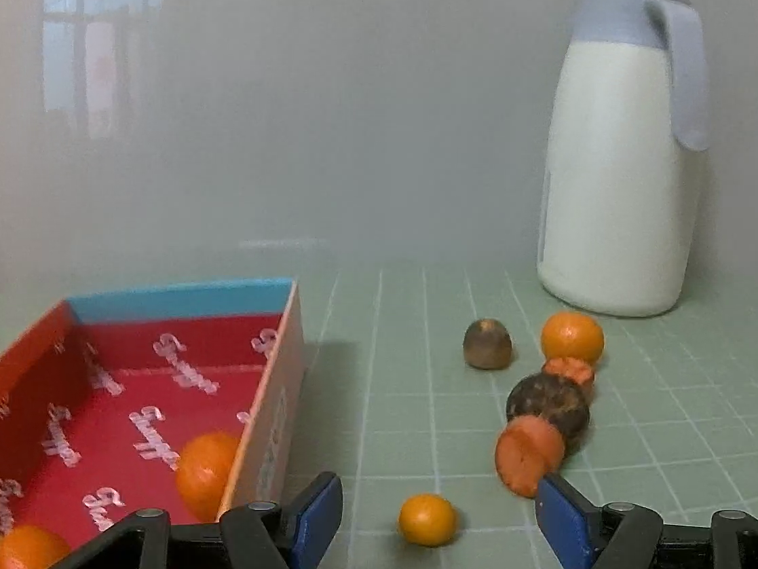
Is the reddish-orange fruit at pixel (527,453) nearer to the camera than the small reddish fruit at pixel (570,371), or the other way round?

The reddish-orange fruit

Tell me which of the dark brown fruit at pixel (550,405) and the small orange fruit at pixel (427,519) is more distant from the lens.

The dark brown fruit

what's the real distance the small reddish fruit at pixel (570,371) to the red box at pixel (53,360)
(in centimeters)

~31.7 cm

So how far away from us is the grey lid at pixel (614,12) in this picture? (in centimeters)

~28.6 cm

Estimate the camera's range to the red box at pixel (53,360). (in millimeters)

~253 mm

